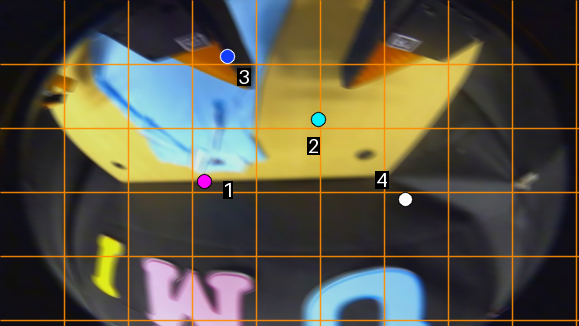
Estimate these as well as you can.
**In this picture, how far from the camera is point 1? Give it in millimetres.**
From the lens, point 1 is about 547 mm away.

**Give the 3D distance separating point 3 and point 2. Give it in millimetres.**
The vector from point 3 to point 2 has a length of 282 mm.

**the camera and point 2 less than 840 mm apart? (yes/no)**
yes

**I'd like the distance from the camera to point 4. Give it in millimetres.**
The depth of point 4 is 464 mm.

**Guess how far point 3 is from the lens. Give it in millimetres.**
The estimated depth of point 3 from the camera is 89 mm.

